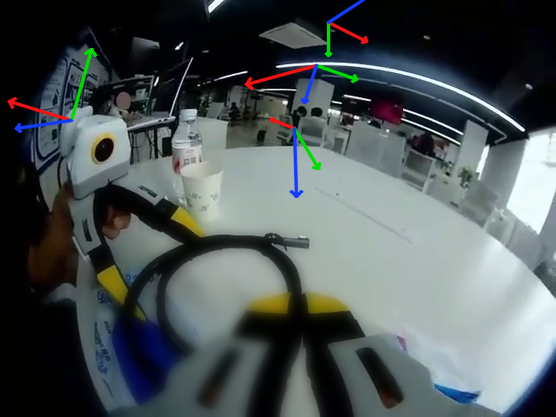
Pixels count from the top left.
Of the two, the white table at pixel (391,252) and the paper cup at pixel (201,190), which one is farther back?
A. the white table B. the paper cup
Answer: A.
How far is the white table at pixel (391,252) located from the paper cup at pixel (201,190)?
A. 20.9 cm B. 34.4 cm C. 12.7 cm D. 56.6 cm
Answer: B.
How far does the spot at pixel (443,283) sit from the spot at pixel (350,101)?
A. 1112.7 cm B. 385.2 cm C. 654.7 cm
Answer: B.
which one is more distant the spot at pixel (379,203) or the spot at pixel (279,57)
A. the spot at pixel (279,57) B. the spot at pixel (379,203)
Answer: A.
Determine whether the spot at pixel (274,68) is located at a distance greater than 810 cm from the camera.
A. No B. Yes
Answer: A.
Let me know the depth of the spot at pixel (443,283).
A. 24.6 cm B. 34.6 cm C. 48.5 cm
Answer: A.
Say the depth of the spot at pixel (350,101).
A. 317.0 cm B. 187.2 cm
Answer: A.
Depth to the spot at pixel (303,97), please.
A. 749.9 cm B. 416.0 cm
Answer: B.
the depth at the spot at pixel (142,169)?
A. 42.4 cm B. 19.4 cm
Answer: A.
